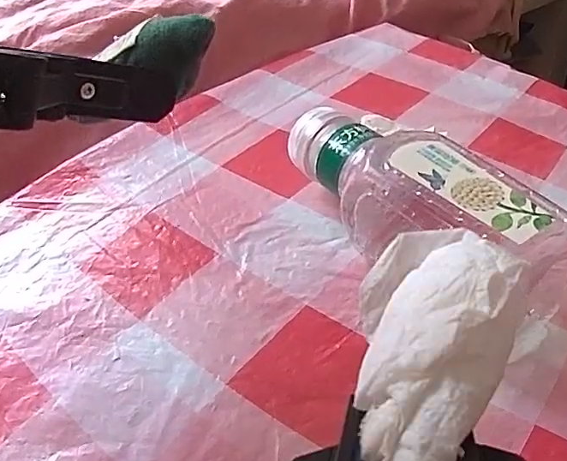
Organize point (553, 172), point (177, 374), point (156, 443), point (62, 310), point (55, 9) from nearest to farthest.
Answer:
1. point (156, 443)
2. point (177, 374)
3. point (62, 310)
4. point (553, 172)
5. point (55, 9)

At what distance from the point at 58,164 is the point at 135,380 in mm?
196

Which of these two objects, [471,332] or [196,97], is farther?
[196,97]

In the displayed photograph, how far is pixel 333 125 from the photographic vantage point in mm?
272

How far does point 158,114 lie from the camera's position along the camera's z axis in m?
0.184

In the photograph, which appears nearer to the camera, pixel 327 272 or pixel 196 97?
pixel 327 272

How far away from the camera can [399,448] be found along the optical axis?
8.9cm

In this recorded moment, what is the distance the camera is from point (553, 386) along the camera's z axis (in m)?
0.191

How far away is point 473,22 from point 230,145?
41.8 centimetres

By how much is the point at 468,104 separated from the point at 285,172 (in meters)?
0.157

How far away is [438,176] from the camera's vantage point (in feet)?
0.708

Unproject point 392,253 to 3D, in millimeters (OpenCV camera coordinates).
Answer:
(29, 6, 138)

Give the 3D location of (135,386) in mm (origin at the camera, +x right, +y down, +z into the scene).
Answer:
(-65, 63, 211)

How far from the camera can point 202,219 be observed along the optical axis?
0.952ft

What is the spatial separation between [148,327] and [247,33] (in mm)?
299

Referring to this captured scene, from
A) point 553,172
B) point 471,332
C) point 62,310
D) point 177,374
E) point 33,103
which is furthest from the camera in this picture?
point 553,172

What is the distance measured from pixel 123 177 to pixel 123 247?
65 mm

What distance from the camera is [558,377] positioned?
19.4cm

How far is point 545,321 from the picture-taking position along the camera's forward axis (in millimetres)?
217

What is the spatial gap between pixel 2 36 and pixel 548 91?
501mm

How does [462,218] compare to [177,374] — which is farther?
[177,374]

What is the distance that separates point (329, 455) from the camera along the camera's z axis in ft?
0.303

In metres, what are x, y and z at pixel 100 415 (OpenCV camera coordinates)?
(-0.079, 0.072, 0.200)
